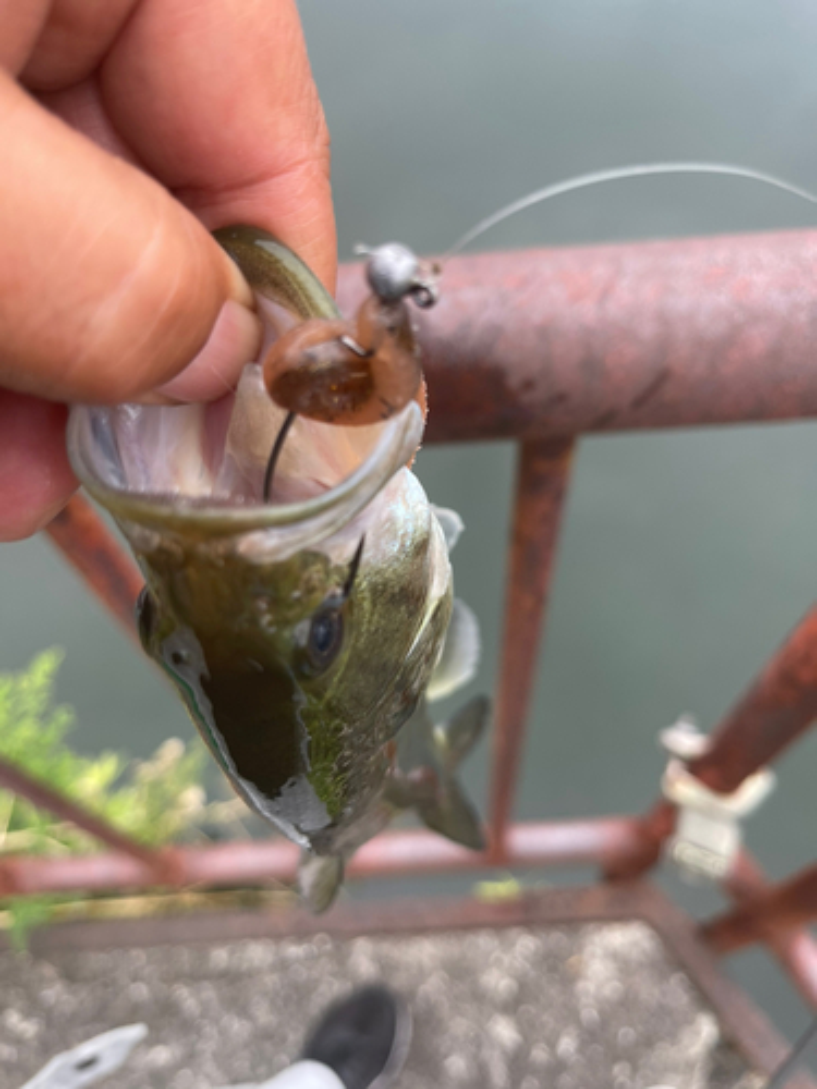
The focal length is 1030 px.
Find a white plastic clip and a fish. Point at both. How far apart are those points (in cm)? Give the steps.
White plastic clip: at (704, 806), depth ~ 36.1 cm
Fish: at (297, 593), depth ~ 12.6 cm
Difference in the image plane ~ 14.6 cm
Depth difference = 36.1 - 12.6 = 23.5 cm
Total distance = sqrt(difference in the image plane**2 + depth difference**2) = sqrt(14.6**2 + 23.5**2) = 27.7 cm
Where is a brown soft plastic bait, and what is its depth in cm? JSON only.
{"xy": [356, 351], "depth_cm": 11.5}
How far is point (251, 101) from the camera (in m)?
0.157
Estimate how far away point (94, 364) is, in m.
0.124
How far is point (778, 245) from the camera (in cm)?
16.4
